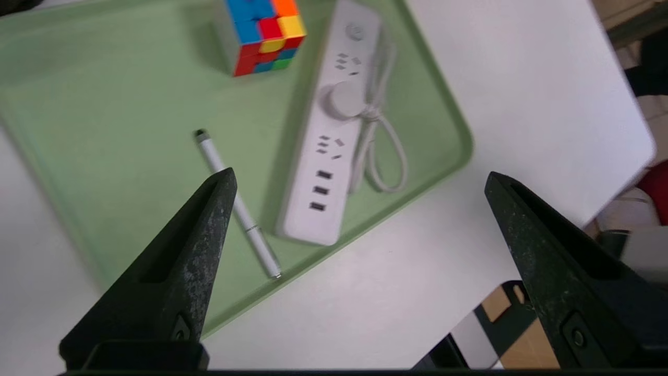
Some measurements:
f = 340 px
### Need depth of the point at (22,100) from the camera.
It's roughly 0.241 m from the lens.

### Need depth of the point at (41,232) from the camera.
Its depth is about 0.235 m.

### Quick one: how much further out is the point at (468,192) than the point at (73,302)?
The gap is 0.158 m.

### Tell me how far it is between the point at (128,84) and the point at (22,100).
It comes to 0.069 m.

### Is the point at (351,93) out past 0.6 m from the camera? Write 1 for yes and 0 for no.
0

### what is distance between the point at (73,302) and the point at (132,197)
Estimated: 0.082 m.

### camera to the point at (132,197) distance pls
0.258 m.

